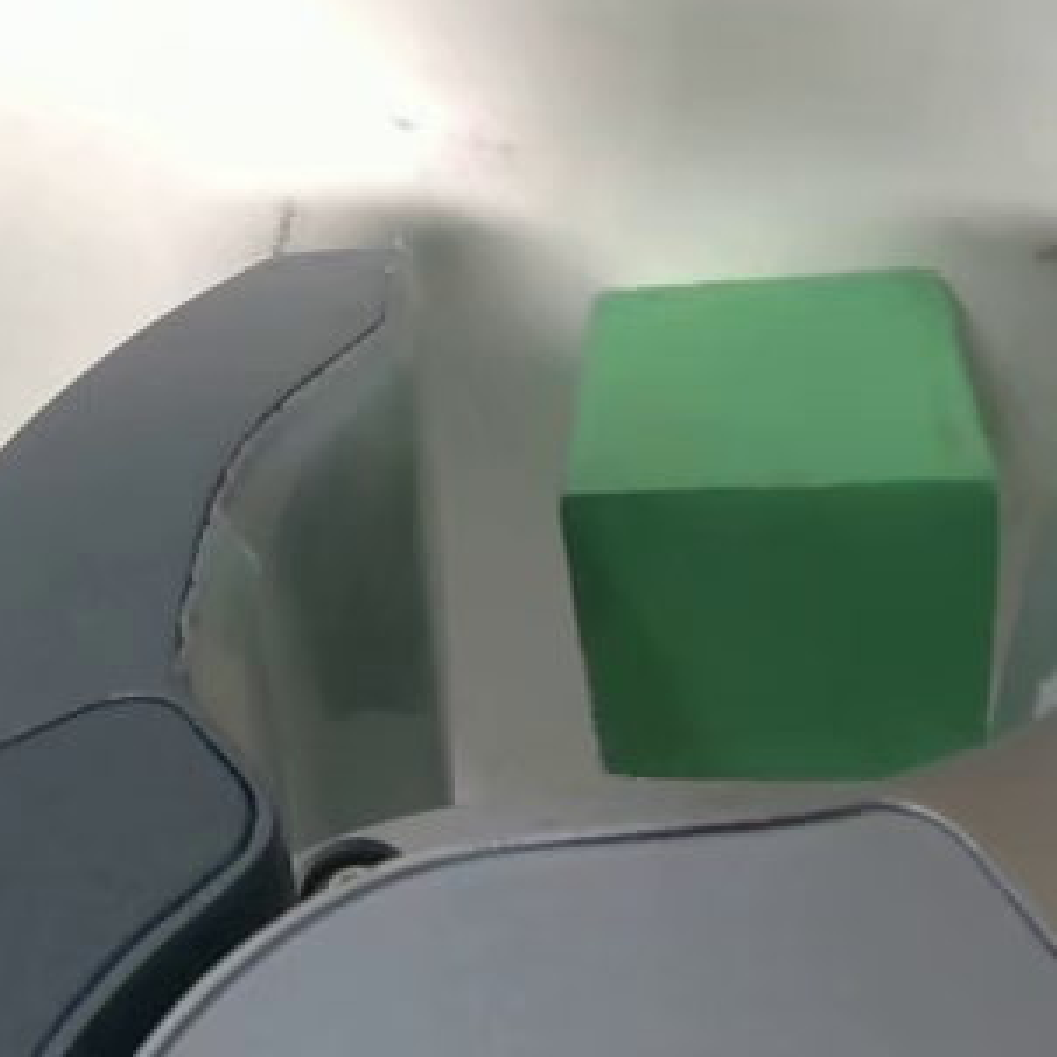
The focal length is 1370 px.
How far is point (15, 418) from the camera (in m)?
0.191
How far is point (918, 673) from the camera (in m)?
0.134
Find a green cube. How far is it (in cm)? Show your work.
Position in the image: (782, 509)
Opposite edges: (565, 525), (999, 525)
Span in the image = 999 - 565 = 434 px
Physical span ≈ 4.0 cm
Depth = focal length · physical span / span in the image = 1370 · 4.0 / 434 = 12.6 cm
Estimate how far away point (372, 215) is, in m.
0.163
